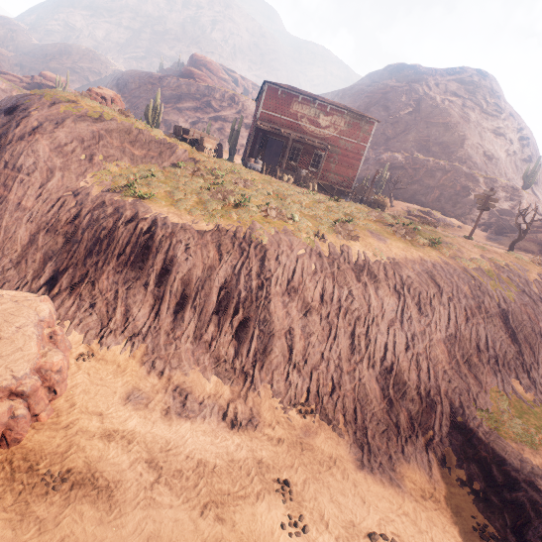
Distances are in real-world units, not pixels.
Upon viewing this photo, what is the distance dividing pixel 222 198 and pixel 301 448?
1112 cm

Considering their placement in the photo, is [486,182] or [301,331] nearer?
[301,331]

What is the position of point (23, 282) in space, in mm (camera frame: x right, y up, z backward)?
(-9740, -448, -11928)

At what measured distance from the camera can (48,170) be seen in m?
13.9

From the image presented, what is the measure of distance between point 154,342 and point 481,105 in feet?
221

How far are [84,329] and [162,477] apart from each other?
19.7 feet

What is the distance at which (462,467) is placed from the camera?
35.2 ft

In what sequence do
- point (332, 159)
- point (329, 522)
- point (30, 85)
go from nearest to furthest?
point (329, 522) → point (332, 159) → point (30, 85)

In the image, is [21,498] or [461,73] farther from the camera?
[461,73]

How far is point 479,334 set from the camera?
1373cm

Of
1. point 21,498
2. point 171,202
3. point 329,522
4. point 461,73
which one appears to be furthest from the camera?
point 461,73

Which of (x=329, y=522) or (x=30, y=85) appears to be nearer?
(x=329, y=522)

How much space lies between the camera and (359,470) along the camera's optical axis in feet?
32.1

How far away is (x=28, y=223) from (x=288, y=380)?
12.5 m

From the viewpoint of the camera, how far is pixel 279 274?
12.7 metres

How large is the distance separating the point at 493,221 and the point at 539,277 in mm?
23732

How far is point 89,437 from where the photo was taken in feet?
25.7

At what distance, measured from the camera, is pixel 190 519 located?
6927mm

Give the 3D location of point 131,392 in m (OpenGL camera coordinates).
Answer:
(-4.26, -3.67, -9.56)

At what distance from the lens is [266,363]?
11745mm

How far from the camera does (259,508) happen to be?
25.1ft

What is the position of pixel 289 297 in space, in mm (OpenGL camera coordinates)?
(693, -1010, -12470)

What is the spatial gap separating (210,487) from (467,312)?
12066mm
